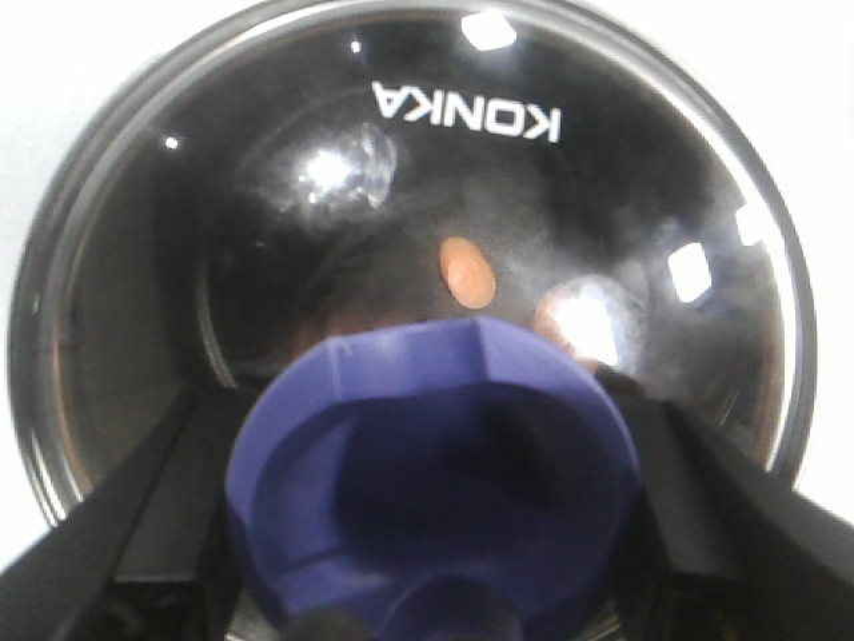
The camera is 24.0 cm above the tabletop.
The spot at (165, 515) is 16.3 cm above the tabletop.
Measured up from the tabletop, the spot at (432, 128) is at 7.7 cm.
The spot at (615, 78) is 9.2 cm above the tabletop.
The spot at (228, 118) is 8.5 cm above the tabletop.
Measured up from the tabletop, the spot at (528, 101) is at 8.4 cm.
